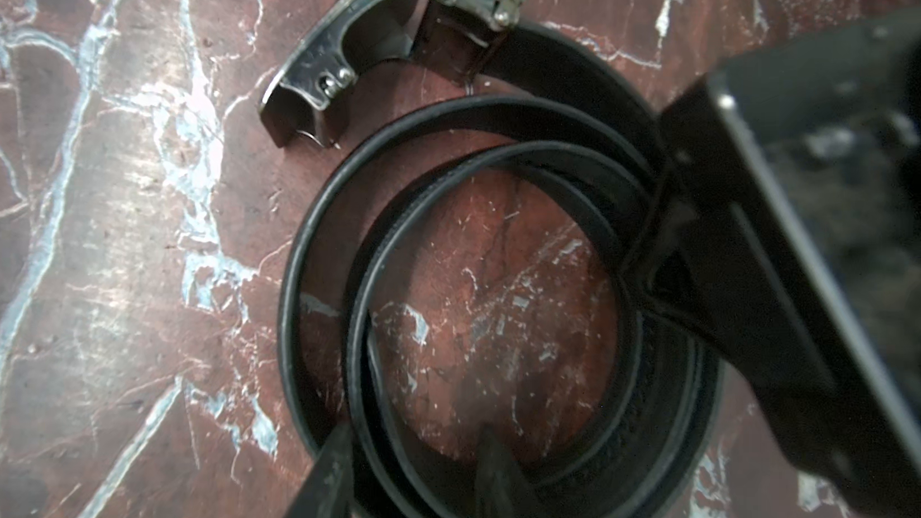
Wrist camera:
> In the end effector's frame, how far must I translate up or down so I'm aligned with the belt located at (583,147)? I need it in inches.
Move the gripper 2.2 in up.
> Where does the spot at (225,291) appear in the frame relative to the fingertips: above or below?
In the frame, the spot at (225,291) is above the fingertips.
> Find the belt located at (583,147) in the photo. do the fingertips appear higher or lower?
In the photo, the fingertips appear lower than the belt located at (583,147).
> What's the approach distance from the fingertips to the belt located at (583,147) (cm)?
Around 5.8 cm forward.
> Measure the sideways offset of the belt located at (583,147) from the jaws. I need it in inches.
Just about 2.2 in to the right.
